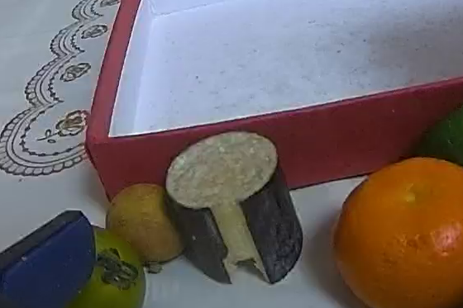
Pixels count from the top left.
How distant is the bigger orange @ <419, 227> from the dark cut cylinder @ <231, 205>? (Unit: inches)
2.0 inches
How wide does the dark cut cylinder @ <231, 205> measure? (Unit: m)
0.034 meters
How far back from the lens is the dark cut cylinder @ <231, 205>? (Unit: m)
0.164 meters
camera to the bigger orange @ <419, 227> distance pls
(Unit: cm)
15.0 centimeters
